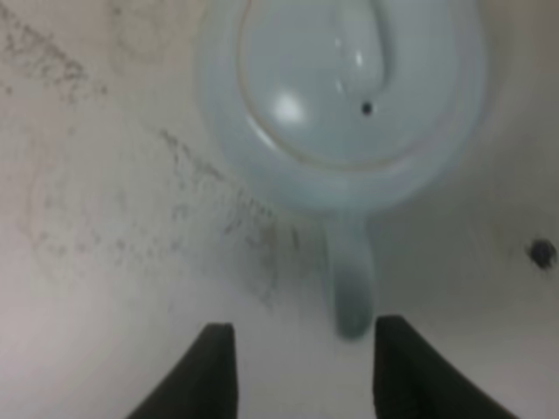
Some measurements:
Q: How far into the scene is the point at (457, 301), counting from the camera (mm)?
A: I'd say 190 millimetres.
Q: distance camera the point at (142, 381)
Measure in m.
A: The depth is 0.190 metres.
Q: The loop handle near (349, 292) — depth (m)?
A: About 0.189 metres.
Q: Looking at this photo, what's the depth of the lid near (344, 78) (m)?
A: Depth: 0.182 metres.
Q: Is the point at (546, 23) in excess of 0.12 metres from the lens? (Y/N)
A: Y.
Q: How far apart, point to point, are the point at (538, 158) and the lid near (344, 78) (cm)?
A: Around 7.4 centimetres.
